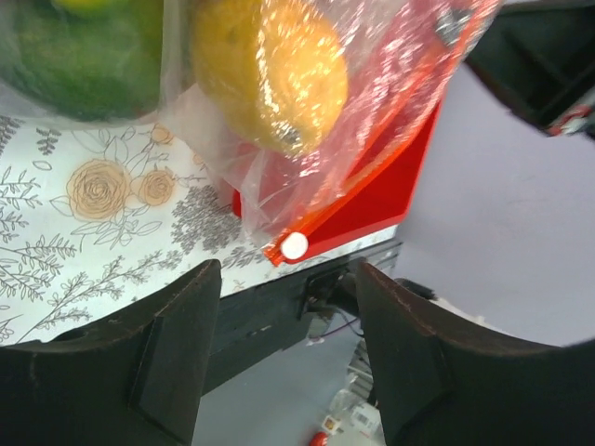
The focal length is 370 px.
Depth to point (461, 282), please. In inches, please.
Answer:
Around 29.9 in.
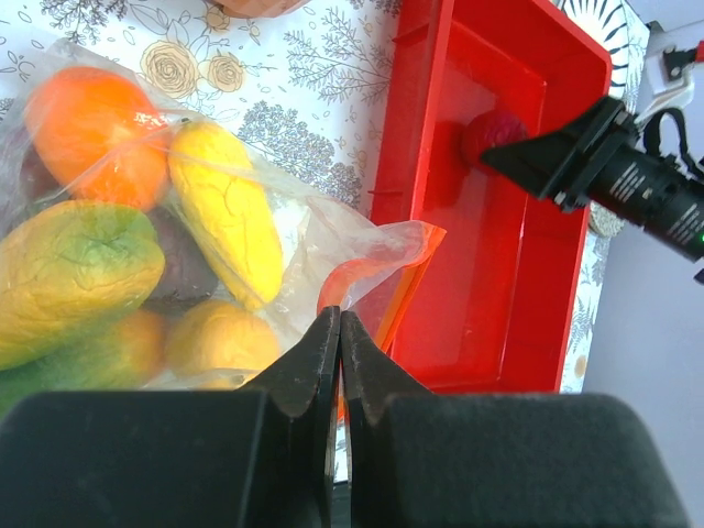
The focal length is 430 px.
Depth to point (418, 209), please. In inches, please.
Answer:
Around 13.8 in.
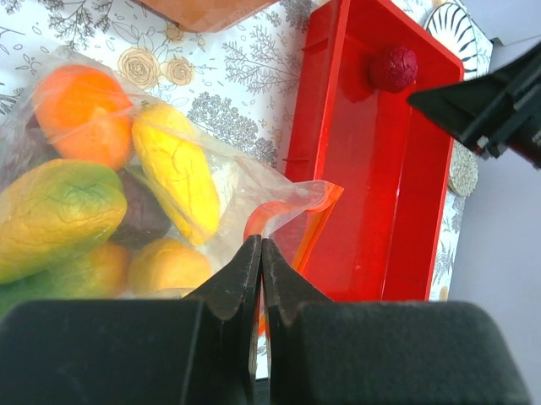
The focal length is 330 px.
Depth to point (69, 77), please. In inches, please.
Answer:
Around 9.4 in.
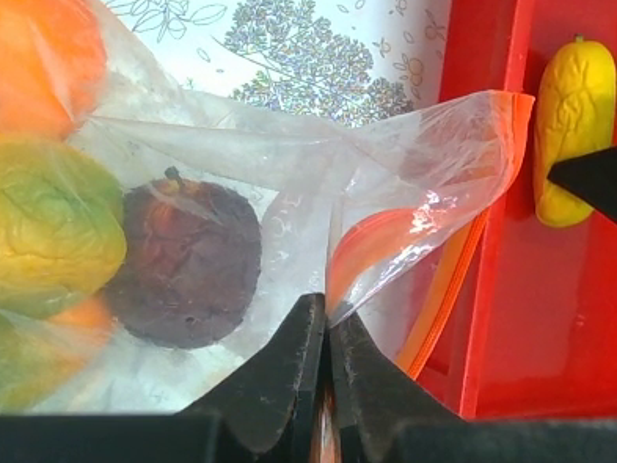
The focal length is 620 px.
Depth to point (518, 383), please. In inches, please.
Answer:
Around 17.9 in.
